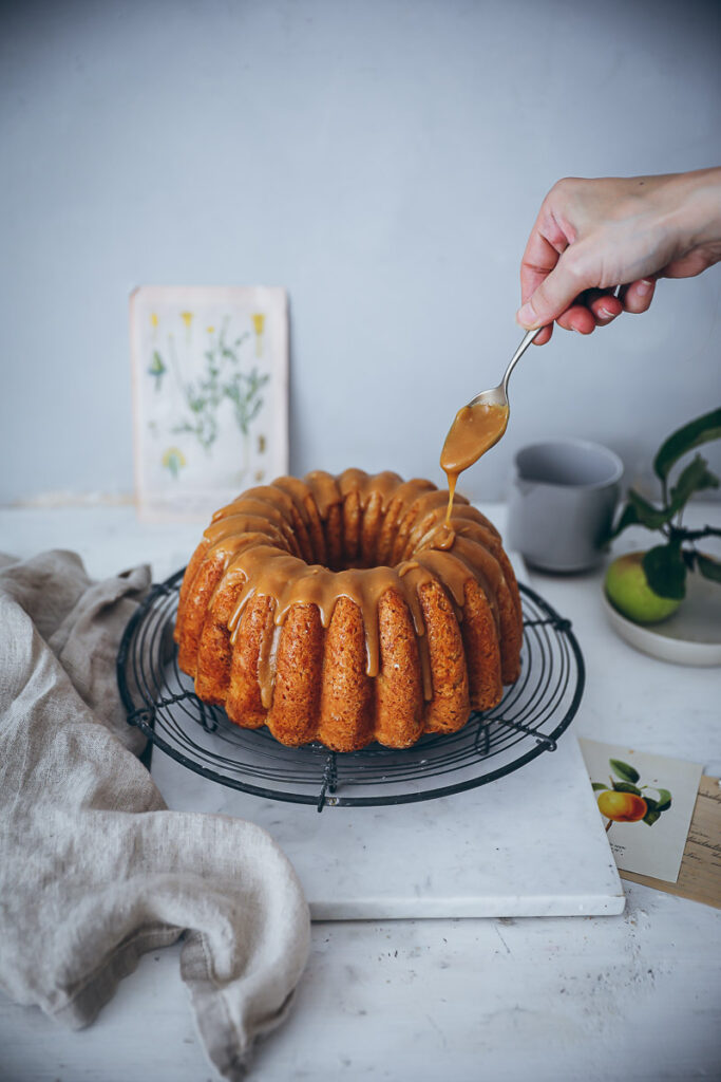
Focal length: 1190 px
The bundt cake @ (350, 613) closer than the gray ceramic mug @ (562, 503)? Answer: Yes.
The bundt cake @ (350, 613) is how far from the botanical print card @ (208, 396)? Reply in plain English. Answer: Approximately 35.9 cm.
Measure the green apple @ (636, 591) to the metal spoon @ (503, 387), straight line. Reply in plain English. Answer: It comes to 20.5 cm.
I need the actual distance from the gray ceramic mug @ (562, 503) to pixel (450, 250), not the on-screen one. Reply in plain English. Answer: Best guess: 22.3 cm.
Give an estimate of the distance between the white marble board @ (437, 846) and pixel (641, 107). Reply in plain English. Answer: Just about 56.8 cm.
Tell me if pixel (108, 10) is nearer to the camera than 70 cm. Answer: No.
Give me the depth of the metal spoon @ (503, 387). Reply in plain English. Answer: Depth: 77.5 cm.
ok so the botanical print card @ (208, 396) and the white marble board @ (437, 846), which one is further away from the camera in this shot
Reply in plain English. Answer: I think the botanical print card.
